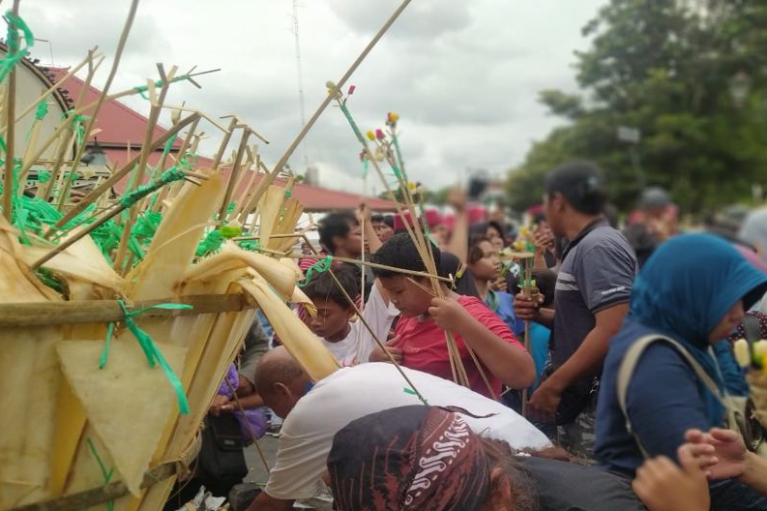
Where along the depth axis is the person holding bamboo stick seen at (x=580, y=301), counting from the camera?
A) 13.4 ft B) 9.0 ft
B
